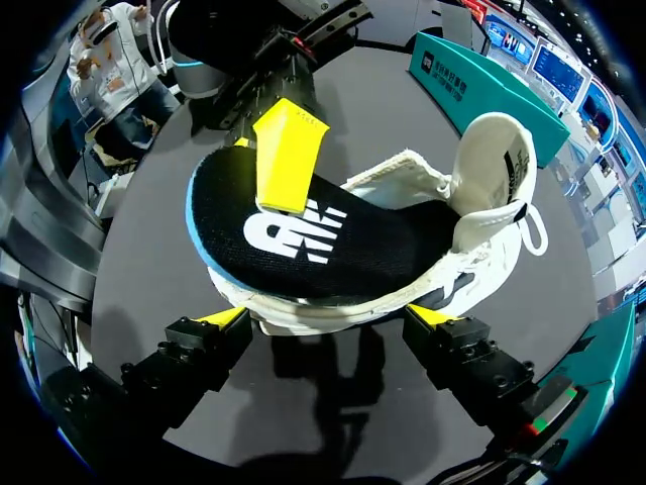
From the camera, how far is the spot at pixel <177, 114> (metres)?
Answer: 0.349 m
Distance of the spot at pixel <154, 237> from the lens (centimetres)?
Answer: 21.0 cm
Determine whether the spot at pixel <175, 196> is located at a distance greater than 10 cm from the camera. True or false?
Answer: true
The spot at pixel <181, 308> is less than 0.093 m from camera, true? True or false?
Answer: false
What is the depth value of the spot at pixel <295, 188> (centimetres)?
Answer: 7.8 cm
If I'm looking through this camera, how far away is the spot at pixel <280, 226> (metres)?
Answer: 0.077 m
